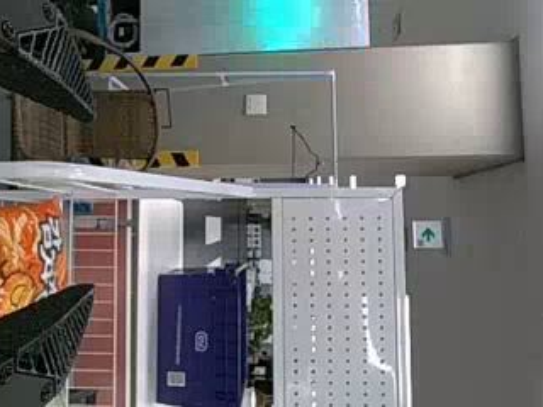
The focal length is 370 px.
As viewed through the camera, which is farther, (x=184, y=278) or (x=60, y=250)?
(x=184, y=278)

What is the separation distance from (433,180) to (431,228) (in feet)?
1.287

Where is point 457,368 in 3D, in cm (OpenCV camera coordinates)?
(142.8, 128.3, 298.2)

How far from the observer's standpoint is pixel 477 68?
2.244 metres

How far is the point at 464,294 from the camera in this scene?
2.884 m

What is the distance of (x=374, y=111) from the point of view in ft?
7.378

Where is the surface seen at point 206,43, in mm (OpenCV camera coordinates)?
(-436, -1064, 2393)

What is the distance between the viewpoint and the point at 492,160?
2.330 metres

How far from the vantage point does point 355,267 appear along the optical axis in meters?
0.537

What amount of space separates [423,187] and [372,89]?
1258mm

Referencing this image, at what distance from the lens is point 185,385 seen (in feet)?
4.506

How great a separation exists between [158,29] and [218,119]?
2.584 ft

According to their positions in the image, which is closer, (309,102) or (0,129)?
(0,129)

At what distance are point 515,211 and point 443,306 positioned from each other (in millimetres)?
1184

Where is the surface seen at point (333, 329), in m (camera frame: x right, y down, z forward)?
(0.087, 0.180, 0.534)

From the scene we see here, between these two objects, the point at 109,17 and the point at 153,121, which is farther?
the point at 109,17

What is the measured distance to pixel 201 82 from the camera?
228.5cm

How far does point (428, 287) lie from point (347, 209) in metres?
3.067

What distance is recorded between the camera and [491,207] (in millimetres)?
2539

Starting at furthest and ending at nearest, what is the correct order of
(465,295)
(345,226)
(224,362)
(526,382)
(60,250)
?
(465,295) > (526,382) > (224,362) > (345,226) > (60,250)

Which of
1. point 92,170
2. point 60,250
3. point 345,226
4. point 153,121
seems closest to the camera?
point 92,170

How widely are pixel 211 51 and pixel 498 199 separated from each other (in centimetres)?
207.8

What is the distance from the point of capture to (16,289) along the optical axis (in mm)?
344
